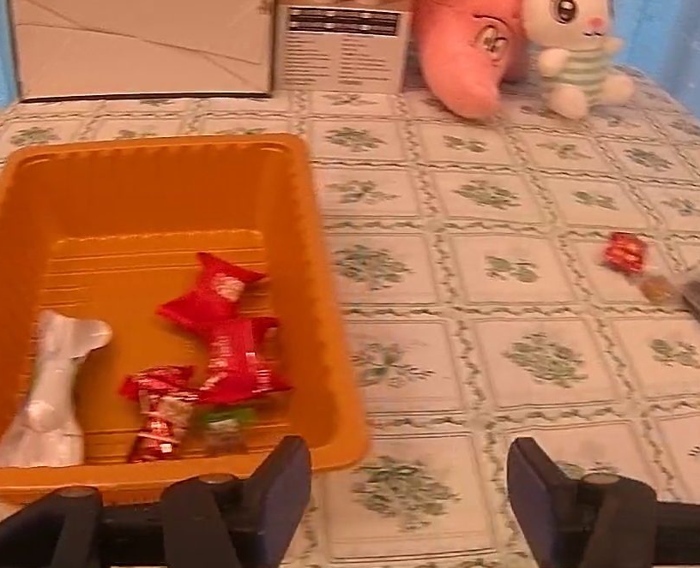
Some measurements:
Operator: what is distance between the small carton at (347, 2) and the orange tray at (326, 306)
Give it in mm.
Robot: Approximately 397 millimeters.
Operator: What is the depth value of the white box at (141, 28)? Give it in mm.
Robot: Approximately 569 millimeters.
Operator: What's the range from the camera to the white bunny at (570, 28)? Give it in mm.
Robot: Approximately 598 millimeters.
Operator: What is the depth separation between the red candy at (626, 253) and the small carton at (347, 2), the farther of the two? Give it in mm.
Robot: Approximately 129 millimeters.
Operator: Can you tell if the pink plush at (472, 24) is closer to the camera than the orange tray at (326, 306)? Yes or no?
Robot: No.
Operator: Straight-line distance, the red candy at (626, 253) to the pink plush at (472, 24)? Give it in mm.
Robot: Approximately 308 millimeters.
